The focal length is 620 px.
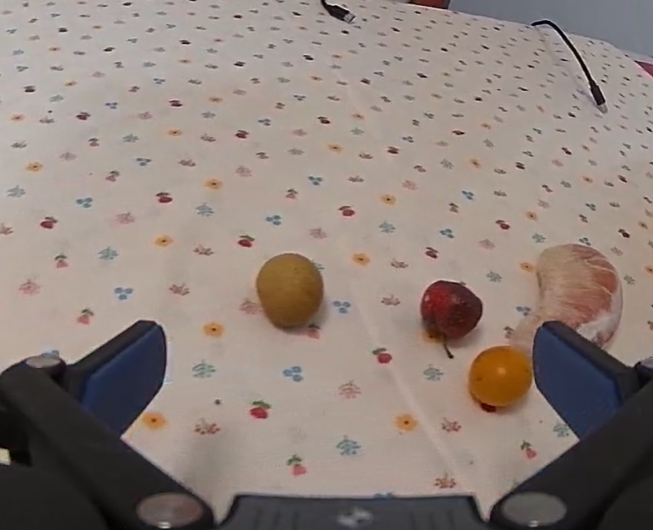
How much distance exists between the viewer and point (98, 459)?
74 mm

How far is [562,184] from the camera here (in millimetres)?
378

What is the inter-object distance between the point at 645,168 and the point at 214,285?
1.148 ft

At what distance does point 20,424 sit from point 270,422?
5.22 inches

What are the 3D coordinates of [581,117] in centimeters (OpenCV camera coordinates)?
(20.9, -11.7, 46.9)

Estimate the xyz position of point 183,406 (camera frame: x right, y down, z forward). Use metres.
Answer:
(-0.049, 0.049, 0.208)

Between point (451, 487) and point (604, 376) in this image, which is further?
point (451, 487)

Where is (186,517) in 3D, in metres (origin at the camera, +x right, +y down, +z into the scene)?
(-0.016, 0.028, 0.064)

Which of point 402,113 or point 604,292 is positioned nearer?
point 604,292

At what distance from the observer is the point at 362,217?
0.307 metres

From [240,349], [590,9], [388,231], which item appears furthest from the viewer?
[590,9]

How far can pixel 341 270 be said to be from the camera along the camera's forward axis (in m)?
0.276

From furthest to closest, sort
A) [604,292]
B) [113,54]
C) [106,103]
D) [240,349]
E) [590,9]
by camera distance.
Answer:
[590,9] > [113,54] > [106,103] > [604,292] > [240,349]

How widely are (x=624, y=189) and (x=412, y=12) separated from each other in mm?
285

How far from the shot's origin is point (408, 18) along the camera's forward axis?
0.549 meters

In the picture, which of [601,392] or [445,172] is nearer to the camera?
[601,392]

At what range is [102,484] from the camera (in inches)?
2.71

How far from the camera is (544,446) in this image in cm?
22.6

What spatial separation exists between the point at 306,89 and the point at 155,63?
101 mm

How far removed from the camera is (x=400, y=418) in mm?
225

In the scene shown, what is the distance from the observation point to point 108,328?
224 mm

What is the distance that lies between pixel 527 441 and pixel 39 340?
7.35 inches

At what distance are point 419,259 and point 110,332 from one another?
0.146 meters
